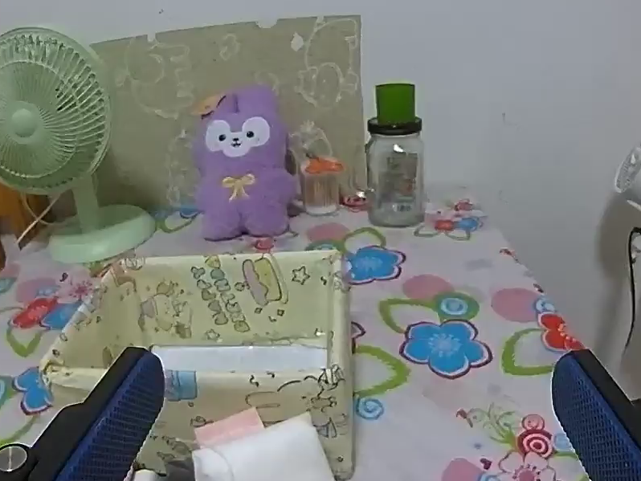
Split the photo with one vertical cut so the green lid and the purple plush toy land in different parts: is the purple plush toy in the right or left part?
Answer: left
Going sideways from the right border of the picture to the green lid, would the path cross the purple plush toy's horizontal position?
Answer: no
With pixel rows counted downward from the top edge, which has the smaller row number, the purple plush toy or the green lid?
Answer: the green lid
